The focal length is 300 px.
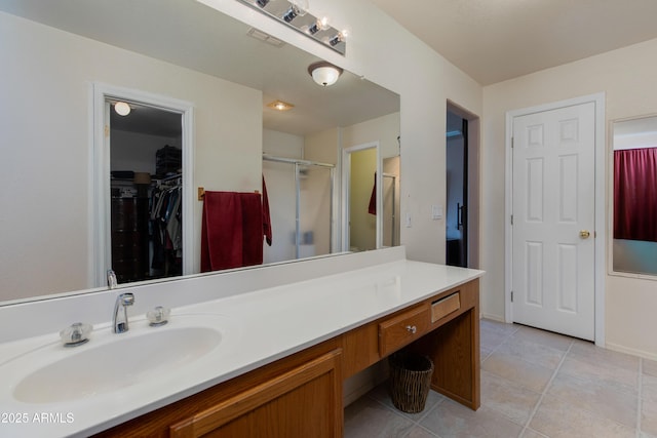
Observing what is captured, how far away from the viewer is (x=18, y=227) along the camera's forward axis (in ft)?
2.70

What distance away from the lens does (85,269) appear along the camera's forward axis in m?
0.92

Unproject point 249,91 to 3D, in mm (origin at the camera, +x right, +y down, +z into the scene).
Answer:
(-342, -555, 1297)

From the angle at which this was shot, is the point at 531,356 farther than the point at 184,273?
Yes

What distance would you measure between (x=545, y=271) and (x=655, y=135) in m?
1.27

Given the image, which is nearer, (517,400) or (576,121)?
(517,400)

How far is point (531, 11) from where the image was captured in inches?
72.7

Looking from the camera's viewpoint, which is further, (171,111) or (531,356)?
(531,356)

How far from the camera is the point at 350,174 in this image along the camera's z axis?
1762 millimetres

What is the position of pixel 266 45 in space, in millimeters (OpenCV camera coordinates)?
(-273, -764, 1311)

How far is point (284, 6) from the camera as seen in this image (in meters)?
1.33

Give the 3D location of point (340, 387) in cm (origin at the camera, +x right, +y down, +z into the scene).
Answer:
(4, 52, 91)

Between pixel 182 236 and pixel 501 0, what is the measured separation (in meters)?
2.16

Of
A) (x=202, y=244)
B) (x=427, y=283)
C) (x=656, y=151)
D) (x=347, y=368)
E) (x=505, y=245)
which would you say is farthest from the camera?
(x=505, y=245)

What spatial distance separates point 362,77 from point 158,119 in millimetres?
1157

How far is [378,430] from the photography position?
1522 mm

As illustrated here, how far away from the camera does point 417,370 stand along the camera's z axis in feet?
5.44

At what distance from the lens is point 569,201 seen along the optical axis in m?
2.53

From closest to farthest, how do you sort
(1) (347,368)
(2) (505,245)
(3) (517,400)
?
(1) (347,368) → (3) (517,400) → (2) (505,245)

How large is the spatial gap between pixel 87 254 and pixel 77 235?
0.22 ft

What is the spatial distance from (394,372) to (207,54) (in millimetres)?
1813

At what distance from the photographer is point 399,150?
1.99 meters

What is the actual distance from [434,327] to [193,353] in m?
0.98
